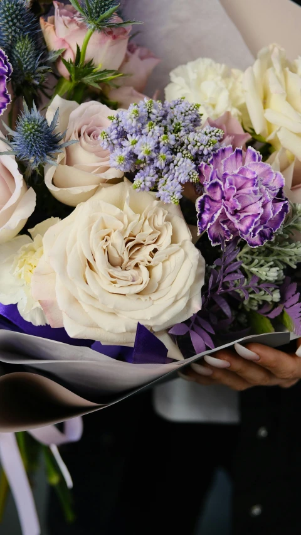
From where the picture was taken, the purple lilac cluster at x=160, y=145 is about 15.0 inches away.
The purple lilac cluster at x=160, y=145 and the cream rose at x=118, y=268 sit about 3.0 inches from each other.
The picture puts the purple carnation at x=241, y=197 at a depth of 14.4 inches.
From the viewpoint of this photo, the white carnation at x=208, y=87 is 18.9 inches away.
